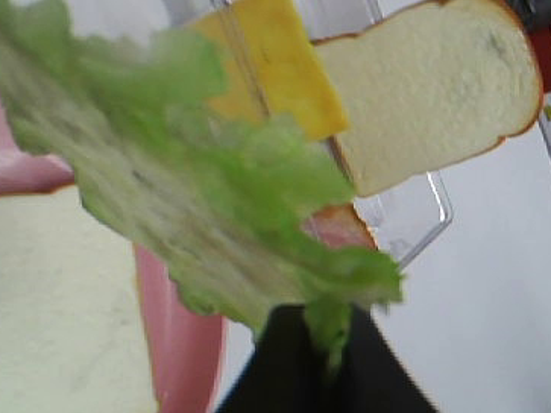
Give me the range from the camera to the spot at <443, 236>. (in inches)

Roughly 22.6 in from the viewpoint.

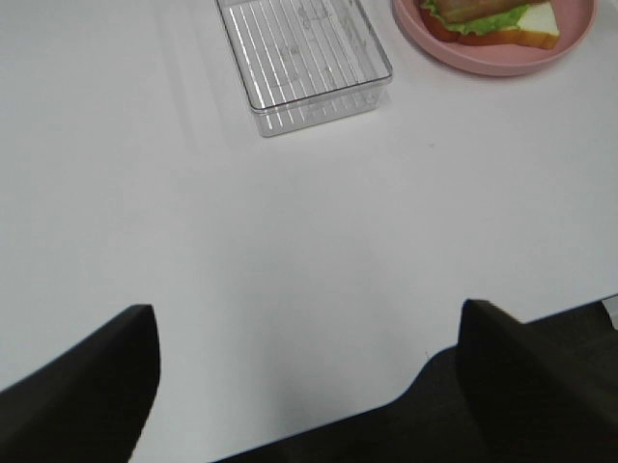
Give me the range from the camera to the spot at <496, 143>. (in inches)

Roughly 17.8 in from the viewpoint.

